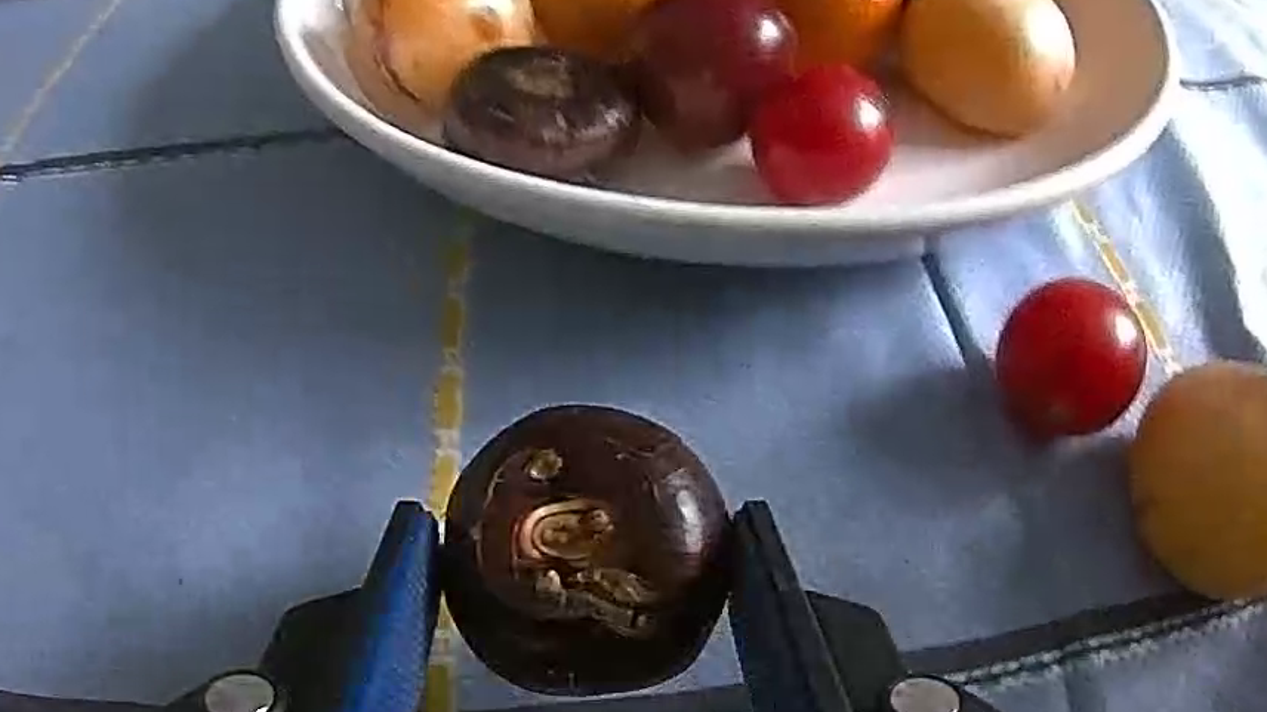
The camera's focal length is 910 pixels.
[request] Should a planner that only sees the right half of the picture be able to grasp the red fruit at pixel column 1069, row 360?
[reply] Yes
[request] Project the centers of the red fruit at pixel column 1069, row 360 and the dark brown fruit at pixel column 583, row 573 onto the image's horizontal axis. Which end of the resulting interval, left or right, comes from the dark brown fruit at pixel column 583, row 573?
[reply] Left
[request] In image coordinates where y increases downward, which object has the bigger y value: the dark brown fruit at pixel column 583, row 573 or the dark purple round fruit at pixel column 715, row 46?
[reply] The dark brown fruit
